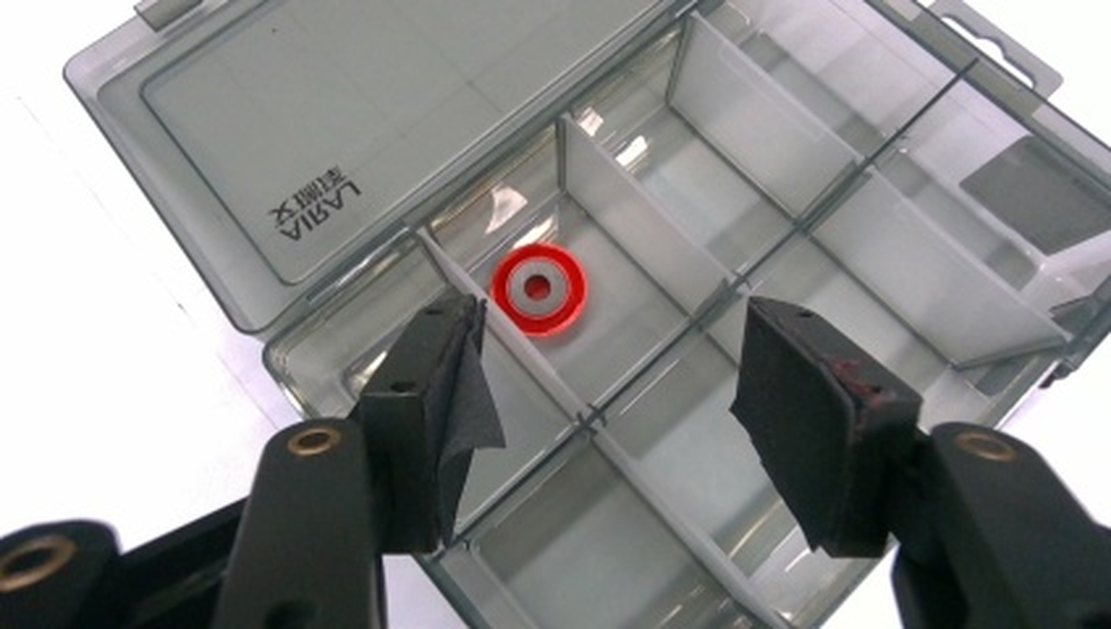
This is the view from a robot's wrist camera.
Find the true width of the red disc at (538, 286). Roughly 2.6 centimeters
Where along the depth axis is the box at (784, 150), counting from the camera? Roughly 16.6 centimeters
How far from the camera would you say the lid at (292, 111) is? Roughly 19.7 centimeters
Find the distance between the red disc at (538, 286) and the camera. Roughly 17.4 centimeters
